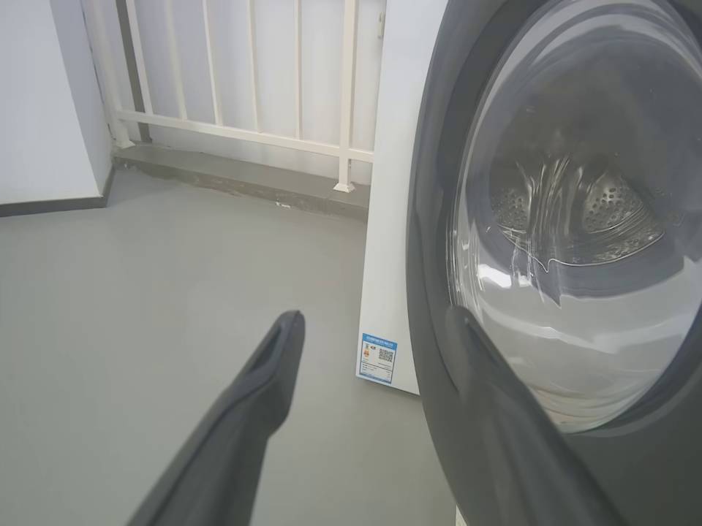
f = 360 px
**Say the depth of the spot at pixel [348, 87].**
Approximately 1146 millimetres.

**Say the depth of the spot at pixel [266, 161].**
Approximately 1506 millimetres.

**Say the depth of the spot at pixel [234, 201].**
Approximately 1406 millimetres.

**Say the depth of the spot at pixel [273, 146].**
Approximately 1467 millimetres.

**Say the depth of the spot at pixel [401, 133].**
Approximately 448 millimetres.

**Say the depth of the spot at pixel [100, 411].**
Approximately 627 millimetres.

